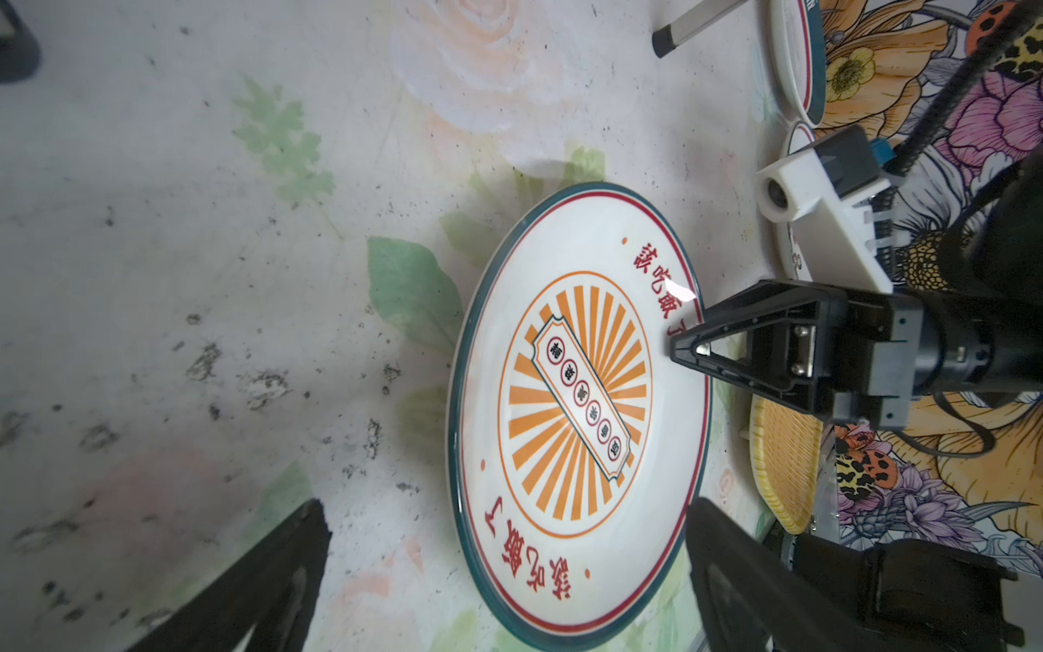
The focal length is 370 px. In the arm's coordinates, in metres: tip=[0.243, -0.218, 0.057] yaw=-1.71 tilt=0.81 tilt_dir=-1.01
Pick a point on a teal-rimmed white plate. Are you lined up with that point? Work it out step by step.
Teal-rimmed white plate: at (577, 422)
Where the gripper would land if it went straight down: (457, 486)
Offset right in the image ≈ 0.080 m
Offset up in the image ≈ 0.002 m
Image right, in the arm's axes = (cos(yaw), sin(yaw)) = (cos(-1.71), sin(-1.71)) = (-0.139, -0.990)
Image up, in the arm's axes = (-sin(yaw), cos(yaw)) = (0.990, -0.139)
Move = offset right × image right + offset up × image up = 0.080 × (-0.139, -0.990) + 0.002 × (0.990, -0.139) = (-0.009, -0.079) m
New position = tip + move = (0.243, -0.218) + (-0.009, -0.079) = (0.234, -0.297) m
Distance to move = √((-0.009)² + (-0.079)²) = 0.080 m
Lined up (within 0.02 m)? 0.080 ≥ 0.02, so no
